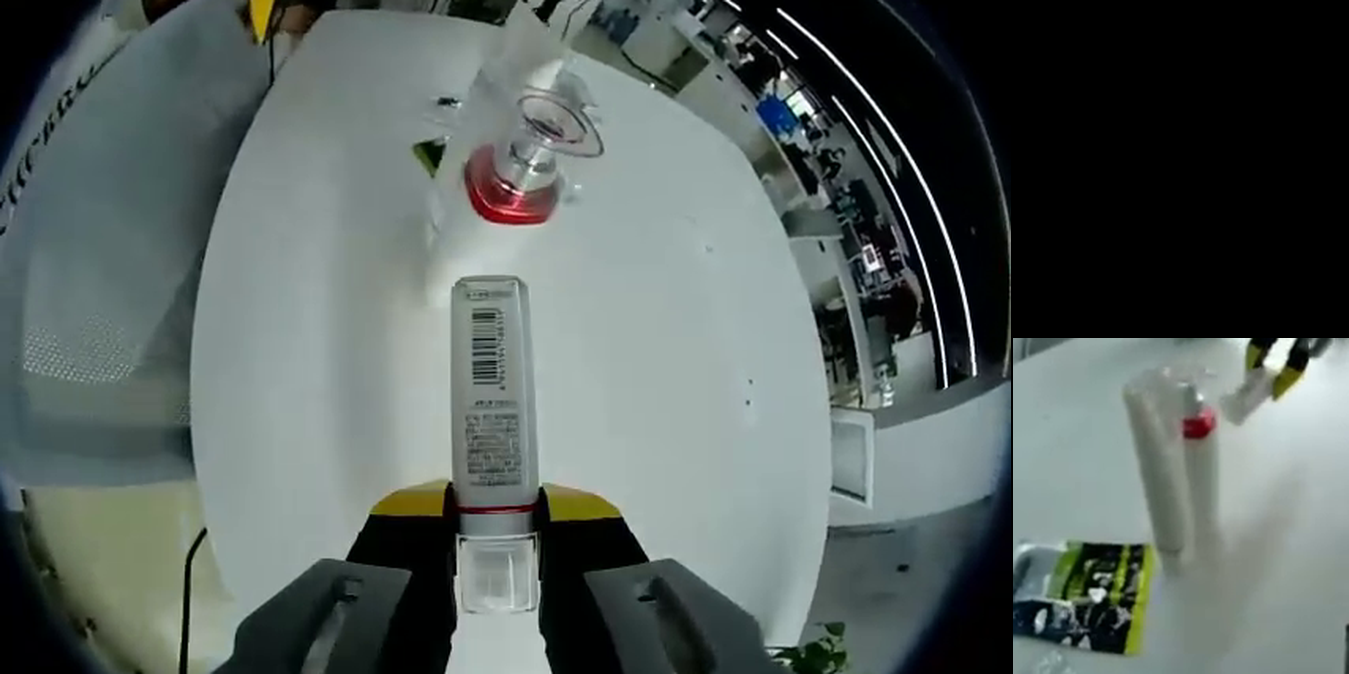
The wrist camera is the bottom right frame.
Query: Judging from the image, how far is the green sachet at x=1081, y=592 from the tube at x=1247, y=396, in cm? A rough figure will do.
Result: About 24 centimeters, straight-line.
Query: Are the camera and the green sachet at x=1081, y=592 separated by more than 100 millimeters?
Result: yes
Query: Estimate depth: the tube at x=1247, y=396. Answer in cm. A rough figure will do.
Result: Approximately 29 centimeters.
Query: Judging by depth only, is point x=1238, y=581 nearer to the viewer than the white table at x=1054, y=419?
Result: yes
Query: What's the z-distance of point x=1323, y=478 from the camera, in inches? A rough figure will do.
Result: I'd say 15 inches.
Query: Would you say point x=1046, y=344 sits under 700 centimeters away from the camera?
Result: yes
